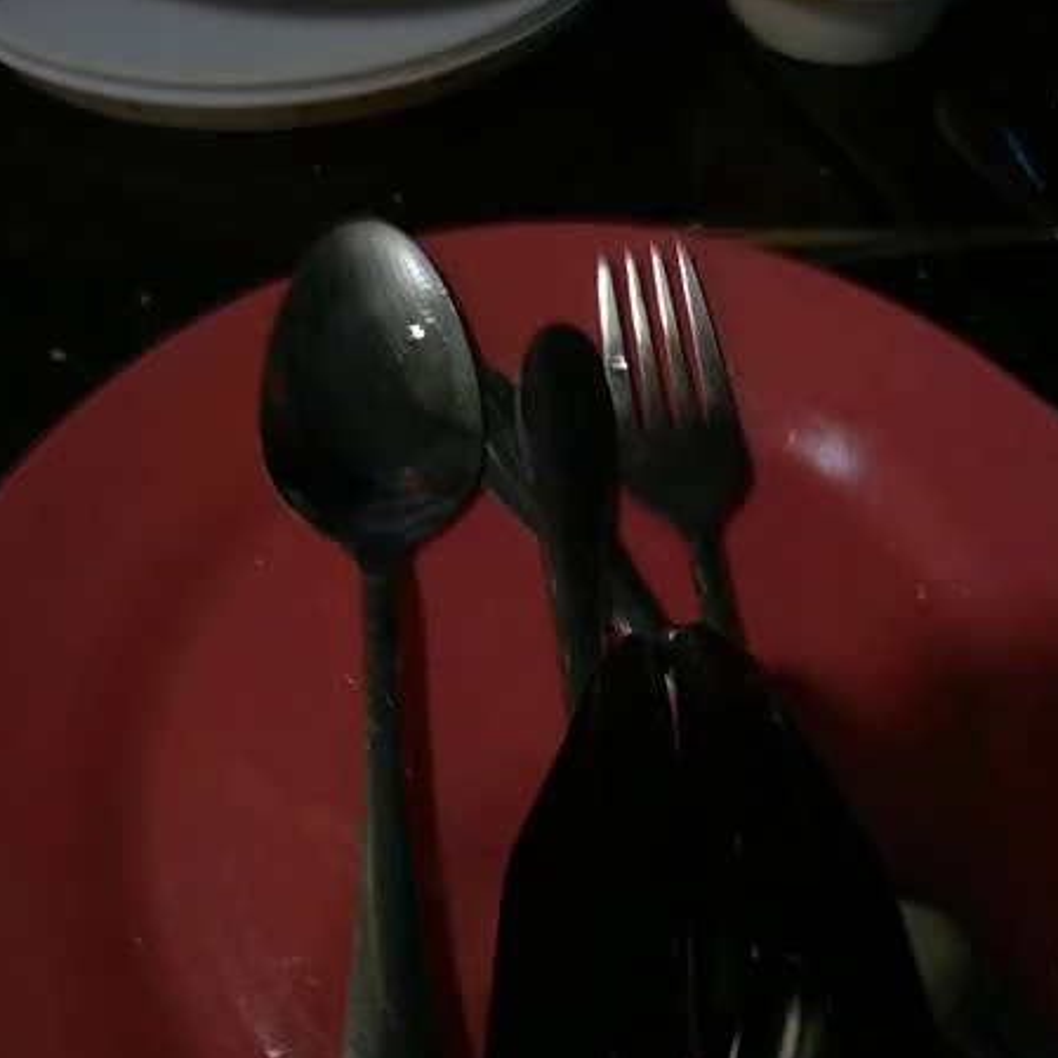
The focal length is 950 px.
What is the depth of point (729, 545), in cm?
17.7
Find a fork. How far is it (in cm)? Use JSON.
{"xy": [684, 465], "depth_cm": 18.0}
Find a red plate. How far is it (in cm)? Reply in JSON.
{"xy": [100, 847], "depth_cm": 14.1}
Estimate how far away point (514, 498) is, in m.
0.174
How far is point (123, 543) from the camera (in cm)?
15.9
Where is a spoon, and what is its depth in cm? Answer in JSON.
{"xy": [371, 434], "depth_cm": 16.9}
